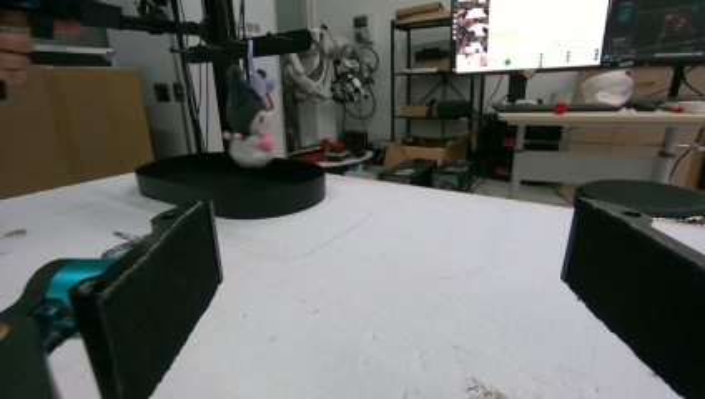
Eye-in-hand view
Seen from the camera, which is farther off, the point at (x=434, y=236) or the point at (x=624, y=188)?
the point at (x=624, y=188)
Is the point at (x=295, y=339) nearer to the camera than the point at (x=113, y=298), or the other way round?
The point at (x=113, y=298) is closer.
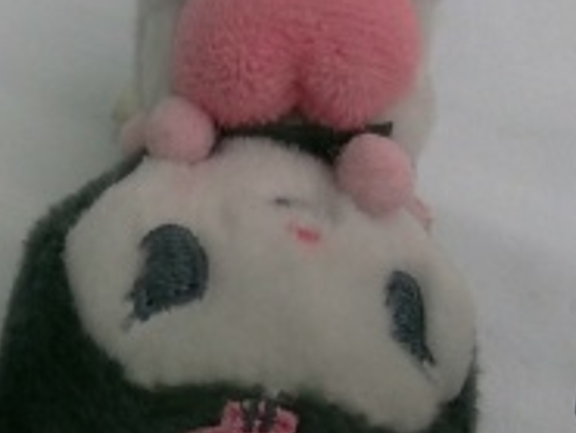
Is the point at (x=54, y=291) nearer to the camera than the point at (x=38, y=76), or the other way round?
The point at (x=54, y=291) is closer.
